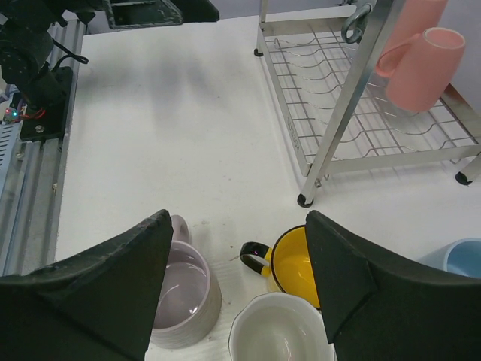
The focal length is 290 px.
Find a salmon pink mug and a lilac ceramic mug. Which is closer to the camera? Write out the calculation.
Salmon pink mug: pixel (422, 64), depth: about 42.1 cm
Lilac ceramic mug: pixel (198, 289), depth: about 35.9 cm
Comparison: 35.9 < 42.1
Answer: lilac ceramic mug
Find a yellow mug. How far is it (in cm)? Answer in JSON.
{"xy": [289, 274], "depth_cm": 36.7}
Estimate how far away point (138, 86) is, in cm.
58.0
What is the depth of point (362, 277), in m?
0.082
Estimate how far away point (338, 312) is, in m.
0.102
